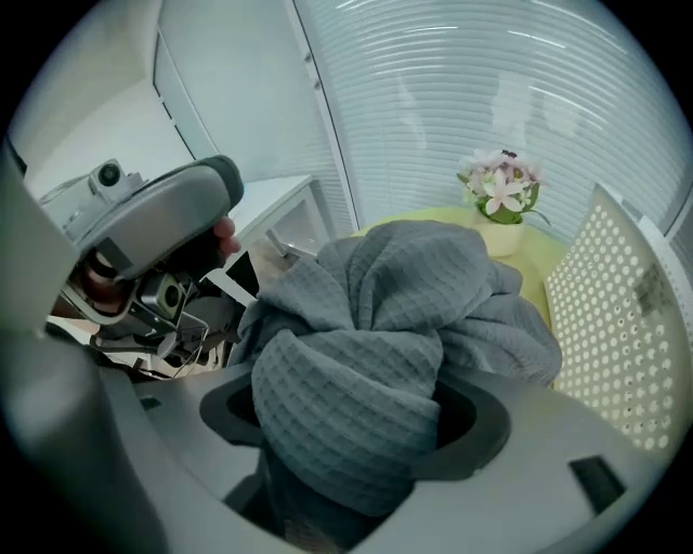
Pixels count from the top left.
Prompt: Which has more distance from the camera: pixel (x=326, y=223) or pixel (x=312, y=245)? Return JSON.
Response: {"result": "pixel (x=312, y=245)"}

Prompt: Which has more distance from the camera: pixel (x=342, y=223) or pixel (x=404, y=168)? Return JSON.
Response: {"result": "pixel (x=342, y=223)"}

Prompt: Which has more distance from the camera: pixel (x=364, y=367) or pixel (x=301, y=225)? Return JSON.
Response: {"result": "pixel (x=301, y=225)"}

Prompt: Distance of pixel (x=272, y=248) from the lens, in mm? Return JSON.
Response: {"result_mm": 1787}

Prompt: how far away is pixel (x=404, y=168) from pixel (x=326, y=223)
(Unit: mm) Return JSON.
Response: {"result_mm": 562}

